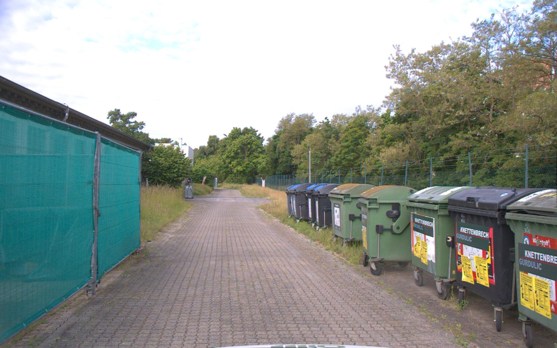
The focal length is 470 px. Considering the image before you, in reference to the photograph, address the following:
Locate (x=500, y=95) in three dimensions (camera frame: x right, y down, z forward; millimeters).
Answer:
(16191, -5353, 34813)

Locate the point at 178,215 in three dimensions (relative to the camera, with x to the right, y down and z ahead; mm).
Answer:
(-4519, 1806, 20275)

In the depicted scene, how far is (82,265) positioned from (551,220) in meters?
4.90

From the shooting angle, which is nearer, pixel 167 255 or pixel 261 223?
pixel 167 255

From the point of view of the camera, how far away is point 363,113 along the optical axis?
244 ft

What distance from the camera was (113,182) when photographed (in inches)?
270

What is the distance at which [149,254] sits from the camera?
940 centimetres

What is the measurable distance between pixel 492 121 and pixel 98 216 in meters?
38.3

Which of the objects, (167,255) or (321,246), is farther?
(321,246)

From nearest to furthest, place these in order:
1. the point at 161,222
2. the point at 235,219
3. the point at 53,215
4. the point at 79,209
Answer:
the point at 53,215 → the point at 79,209 → the point at 161,222 → the point at 235,219

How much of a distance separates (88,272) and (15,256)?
76.0 inches

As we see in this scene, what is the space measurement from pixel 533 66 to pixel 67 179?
37.7m

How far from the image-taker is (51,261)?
4491 mm

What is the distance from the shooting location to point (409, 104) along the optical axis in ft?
177

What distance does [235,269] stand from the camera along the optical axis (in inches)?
305

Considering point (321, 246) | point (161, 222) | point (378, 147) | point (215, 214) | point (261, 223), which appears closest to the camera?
point (321, 246)

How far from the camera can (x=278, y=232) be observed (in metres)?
14.6

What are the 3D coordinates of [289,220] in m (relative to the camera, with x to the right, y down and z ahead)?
(0.24, 1.84, 18.23)

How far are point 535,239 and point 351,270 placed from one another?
4.05 metres

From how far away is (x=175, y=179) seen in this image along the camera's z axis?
1406 inches

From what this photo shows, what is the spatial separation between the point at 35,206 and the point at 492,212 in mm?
4502

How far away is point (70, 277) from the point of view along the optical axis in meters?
5.12

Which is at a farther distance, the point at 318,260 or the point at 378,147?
the point at 378,147
